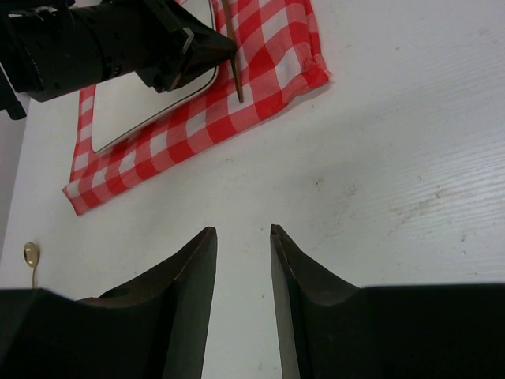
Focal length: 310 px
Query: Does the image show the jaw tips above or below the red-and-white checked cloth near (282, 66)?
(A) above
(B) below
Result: (B)
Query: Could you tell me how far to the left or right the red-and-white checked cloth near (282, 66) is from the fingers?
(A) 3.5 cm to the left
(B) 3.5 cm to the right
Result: (B)
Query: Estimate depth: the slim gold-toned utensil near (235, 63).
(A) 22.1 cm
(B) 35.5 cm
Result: (B)
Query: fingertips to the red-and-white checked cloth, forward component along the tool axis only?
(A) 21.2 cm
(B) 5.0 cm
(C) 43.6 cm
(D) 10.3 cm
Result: (A)
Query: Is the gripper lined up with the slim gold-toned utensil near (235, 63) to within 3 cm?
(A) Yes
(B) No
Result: (B)
